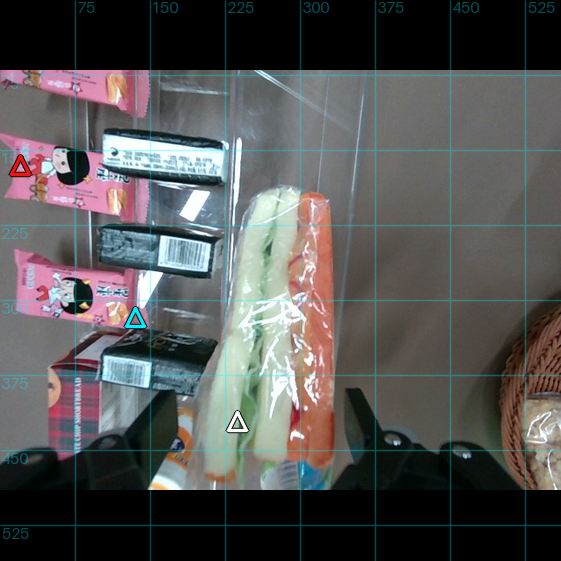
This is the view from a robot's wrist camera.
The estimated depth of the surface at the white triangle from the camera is 4.8 in.
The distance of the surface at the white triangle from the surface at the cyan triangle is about 8.7 in.
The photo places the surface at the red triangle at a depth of 10.8 in.
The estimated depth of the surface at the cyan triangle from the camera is 12.1 in.
